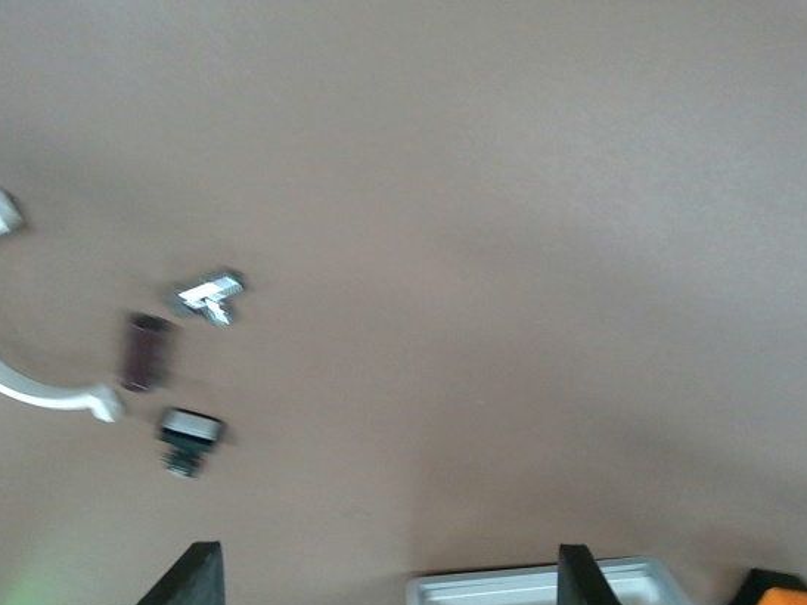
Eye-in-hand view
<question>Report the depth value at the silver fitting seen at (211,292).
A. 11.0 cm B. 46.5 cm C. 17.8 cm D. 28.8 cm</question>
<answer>B</answer>
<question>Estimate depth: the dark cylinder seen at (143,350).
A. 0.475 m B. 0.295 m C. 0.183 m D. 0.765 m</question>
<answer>A</answer>
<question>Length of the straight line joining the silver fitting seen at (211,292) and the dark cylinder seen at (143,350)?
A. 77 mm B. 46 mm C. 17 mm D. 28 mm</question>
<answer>A</answer>
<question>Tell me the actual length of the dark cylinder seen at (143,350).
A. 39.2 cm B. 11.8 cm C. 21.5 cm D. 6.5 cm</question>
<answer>D</answer>
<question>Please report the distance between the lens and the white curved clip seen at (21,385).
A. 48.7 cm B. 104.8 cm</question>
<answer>A</answer>
